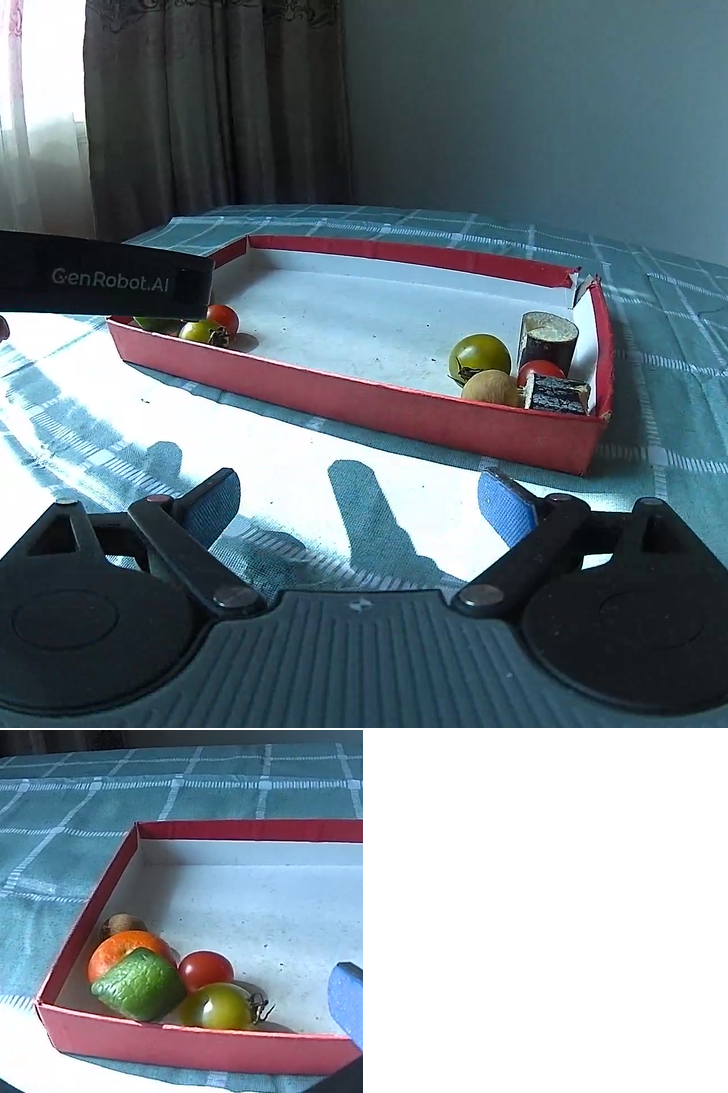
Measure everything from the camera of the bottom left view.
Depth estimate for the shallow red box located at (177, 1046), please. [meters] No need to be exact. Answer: About 0.20 meters from the camera.
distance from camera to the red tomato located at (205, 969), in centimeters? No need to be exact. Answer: The red tomato located at (205, 969) sits about 24 centimeters away.
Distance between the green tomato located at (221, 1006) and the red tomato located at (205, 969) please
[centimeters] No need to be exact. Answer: I'd say 3 centimeters.
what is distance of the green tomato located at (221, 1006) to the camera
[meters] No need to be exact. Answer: It's roughly 0.20 meters from the lens.
